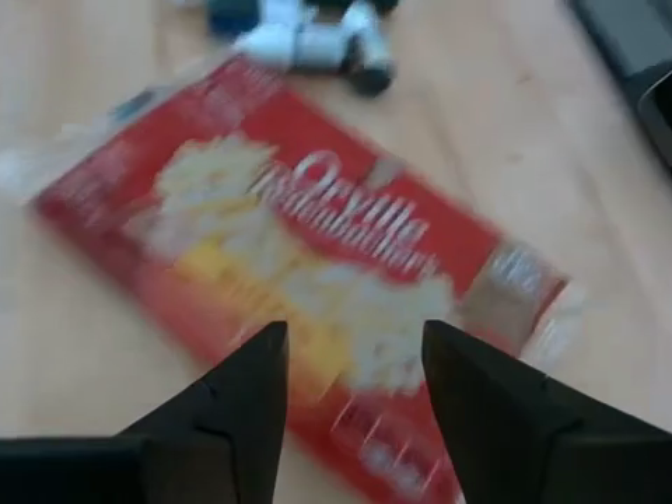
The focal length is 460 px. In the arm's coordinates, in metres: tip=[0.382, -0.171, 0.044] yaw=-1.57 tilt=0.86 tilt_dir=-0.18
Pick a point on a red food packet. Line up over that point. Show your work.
Red food packet: at (254, 219)
Going straight down, the gripper lands at: (327, 364)
Error right in the picture ≈ -0.024 m
Error up in the picture ≈ 0.048 m
Picture right, in the arm's axes = (cos(yaw), sin(yaw)) = (cos(-1.57), sin(-1.57)) = (0.001, -1.000)
Picture up, in the arm's axes = (-sin(yaw), cos(yaw)) = (1.000, 0.001)
Move = error right × picture right + error up × picture up = -0.024 × (0.001, -1.000) + 0.048 × (1.000, 0.001) = (0.048, 0.024) m
Goal = tip + move = (0.382, -0.171) + (0.048, 0.024) = (0.430, -0.147) m
Distance to move = √(0.048² + 0.024²) = 0.054 m
Lined up to begin with (within 0.02 m)? 0.054 ≥ 0.02, so no
